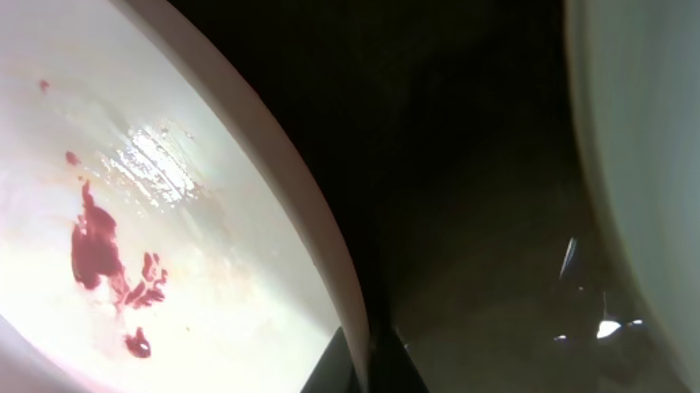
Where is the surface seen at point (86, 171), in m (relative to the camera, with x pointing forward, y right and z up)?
(0.111, -0.065, 0.006)

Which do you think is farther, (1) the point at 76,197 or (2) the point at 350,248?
(1) the point at 76,197

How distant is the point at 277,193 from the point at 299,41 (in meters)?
0.030

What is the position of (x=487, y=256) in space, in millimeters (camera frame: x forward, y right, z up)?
(84, 26, -12)

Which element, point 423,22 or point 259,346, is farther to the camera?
point 259,346

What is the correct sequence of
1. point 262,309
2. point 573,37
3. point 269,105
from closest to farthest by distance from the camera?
point 573,37, point 269,105, point 262,309

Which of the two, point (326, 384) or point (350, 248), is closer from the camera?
point (326, 384)

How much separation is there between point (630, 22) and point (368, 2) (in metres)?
0.037

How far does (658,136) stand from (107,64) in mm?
101

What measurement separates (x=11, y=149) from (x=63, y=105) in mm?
30

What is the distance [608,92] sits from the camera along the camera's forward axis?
6.1cm

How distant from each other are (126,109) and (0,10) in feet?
0.110

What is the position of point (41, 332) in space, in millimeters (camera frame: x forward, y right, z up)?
(169, -116, -51)

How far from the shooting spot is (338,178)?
88 millimetres

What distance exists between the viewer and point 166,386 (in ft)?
0.506

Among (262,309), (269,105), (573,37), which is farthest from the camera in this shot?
(262,309)

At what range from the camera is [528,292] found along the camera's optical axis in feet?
0.274

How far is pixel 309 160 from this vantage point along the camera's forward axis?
88 mm

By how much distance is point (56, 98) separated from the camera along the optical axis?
10.2 centimetres

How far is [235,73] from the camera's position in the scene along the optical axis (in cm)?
8.4

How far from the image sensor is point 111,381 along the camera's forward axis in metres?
0.169

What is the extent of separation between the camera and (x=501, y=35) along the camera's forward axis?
63 millimetres
